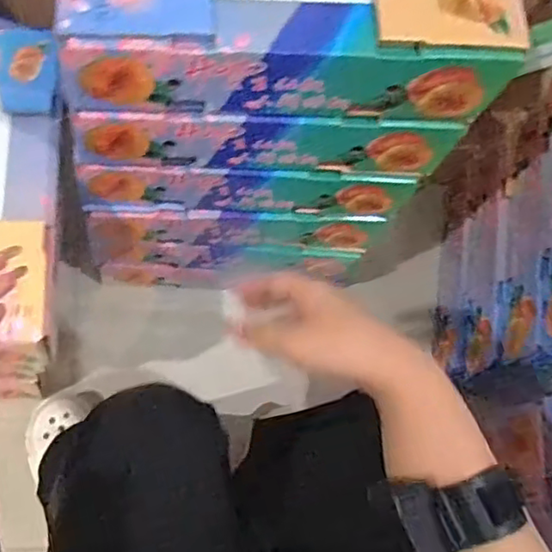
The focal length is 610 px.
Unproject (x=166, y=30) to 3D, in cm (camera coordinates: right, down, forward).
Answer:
(-9.4, -20.4, 52.5)

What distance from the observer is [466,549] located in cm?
36.5

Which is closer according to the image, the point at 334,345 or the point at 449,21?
the point at 334,345

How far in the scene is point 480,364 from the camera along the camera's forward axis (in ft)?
3.039

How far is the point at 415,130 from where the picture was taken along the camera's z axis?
0.672 metres

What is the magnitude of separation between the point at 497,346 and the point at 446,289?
8.52 inches

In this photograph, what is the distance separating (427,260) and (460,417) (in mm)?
1003

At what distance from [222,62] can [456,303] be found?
65.1 cm

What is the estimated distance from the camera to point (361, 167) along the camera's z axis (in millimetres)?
732

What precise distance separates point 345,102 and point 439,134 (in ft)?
0.389

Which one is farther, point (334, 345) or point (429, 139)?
point (429, 139)

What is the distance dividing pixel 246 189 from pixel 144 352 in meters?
0.356

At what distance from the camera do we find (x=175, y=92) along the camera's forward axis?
57.7cm

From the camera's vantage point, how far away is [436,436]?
0.378 meters

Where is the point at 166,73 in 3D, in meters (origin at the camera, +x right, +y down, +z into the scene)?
(-0.098, -0.175, 0.541)

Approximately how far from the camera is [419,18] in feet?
1.925

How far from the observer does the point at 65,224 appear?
99.3 centimetres

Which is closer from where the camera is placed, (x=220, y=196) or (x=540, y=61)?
(x=220, y=196)

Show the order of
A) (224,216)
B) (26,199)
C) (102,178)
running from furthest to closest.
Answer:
1. (224,216)
2. (102,178)
3. (26,199)

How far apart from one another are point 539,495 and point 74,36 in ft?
2.241

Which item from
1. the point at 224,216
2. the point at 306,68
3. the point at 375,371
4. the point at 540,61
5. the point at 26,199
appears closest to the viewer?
the point at 375,371

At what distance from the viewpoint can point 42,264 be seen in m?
0.596

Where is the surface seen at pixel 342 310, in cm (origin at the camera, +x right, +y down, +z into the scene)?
(4.1, 2.4, 41.5)
